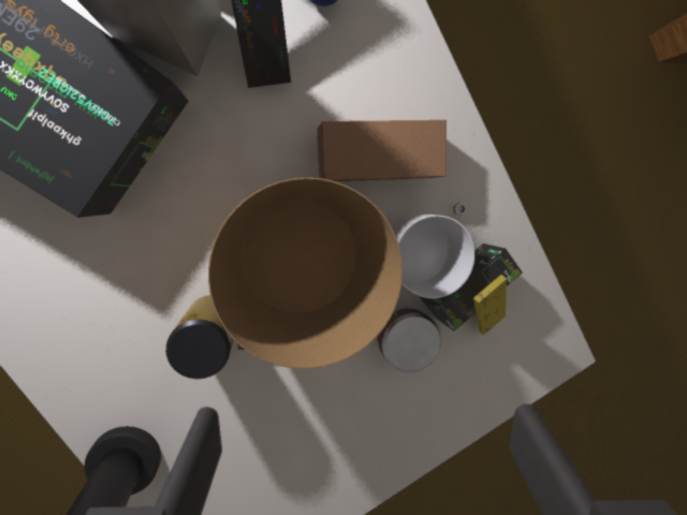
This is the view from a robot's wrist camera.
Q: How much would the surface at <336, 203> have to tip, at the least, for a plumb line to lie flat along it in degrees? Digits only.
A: 15
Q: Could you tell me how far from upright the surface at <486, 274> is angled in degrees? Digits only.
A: 89
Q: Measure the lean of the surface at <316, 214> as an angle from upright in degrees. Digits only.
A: 90
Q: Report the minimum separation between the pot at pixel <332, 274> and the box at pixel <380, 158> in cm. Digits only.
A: 1.1
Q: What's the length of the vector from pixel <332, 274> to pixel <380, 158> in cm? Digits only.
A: 16.6
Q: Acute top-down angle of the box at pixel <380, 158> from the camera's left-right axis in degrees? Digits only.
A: 2
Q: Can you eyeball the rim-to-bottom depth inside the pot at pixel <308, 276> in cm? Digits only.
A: 14.0
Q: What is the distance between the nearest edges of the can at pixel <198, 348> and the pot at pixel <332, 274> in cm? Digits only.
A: 1.1
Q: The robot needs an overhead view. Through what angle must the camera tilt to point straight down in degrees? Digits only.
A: 13
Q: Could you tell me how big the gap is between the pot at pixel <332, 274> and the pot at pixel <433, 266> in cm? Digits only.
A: 1.6
